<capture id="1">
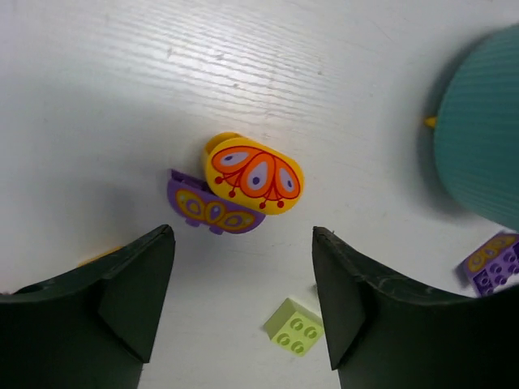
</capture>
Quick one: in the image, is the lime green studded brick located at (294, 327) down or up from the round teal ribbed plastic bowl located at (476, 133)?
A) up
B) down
B) down
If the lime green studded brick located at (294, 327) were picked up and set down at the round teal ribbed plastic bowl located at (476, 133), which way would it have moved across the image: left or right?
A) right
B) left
A) right
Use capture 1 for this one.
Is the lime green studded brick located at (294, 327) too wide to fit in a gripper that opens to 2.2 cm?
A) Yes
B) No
A) Yes
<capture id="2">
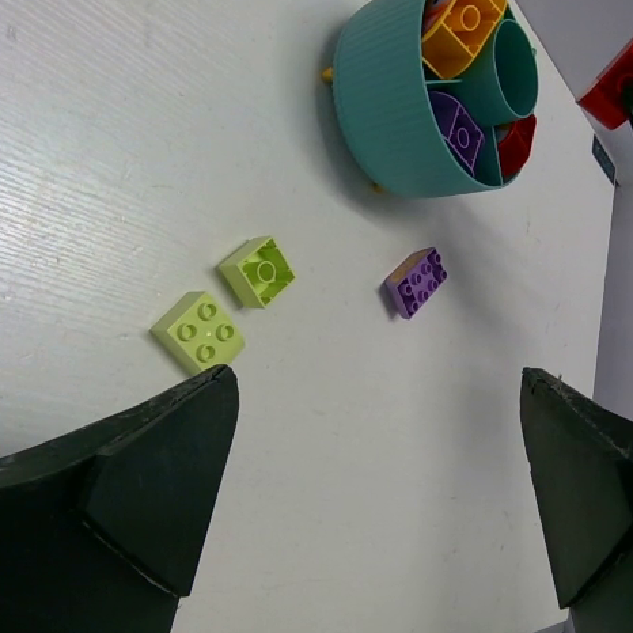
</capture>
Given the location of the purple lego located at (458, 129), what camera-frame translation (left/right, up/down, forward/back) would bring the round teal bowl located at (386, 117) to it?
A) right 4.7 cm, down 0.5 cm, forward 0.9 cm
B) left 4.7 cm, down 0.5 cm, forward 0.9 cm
A) right 4.7 cm, down 0.5 cm, forward 0.9 cm
